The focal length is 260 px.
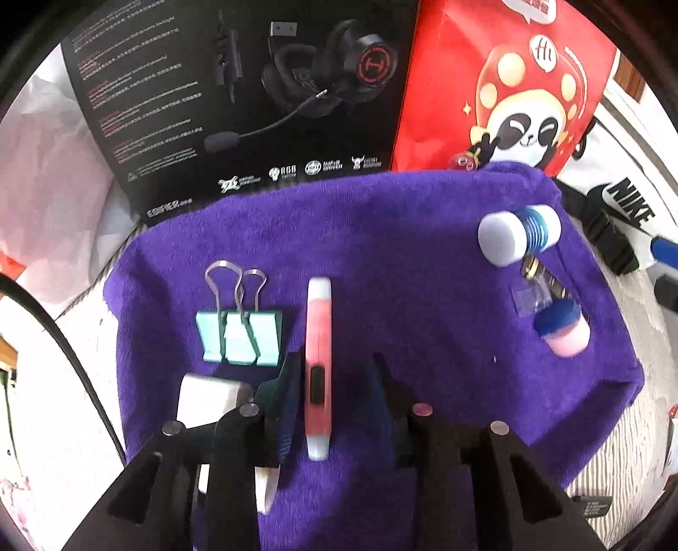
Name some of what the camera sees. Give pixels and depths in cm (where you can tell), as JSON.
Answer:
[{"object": "small blue-capped pink bottle", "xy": [561, 330]}, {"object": "green binder clip", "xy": [237, 337], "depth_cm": 11.8}, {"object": "pink utility knife", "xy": [319, 364], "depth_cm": 11.4}, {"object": "purple towel", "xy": [381, 254], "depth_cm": 15.6}]

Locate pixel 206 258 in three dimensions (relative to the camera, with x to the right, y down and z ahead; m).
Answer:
(-0.074, -0.021, 0.137)

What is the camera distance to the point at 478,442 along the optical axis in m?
0.064

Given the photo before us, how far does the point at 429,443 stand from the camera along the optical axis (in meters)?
0.061

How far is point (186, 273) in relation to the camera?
134 mm

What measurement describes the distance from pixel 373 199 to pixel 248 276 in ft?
0.287

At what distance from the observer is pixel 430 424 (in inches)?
2.74

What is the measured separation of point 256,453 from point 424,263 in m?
0.138

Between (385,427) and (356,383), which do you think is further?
(356,383)

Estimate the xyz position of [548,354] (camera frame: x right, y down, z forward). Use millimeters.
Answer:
(146, 41, 130)

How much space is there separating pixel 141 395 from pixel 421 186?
7.79 inches

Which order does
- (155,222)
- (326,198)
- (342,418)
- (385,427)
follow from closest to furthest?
(385,427) → (342,418) → (326,198) → (155,222)

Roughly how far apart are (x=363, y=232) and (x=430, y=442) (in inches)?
4.98

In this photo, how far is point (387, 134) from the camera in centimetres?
16.3

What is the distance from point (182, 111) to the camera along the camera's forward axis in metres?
0.104

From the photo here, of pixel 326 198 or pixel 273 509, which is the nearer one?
pixel 273 509

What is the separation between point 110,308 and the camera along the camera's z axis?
0.374 feet

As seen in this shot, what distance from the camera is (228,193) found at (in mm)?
173
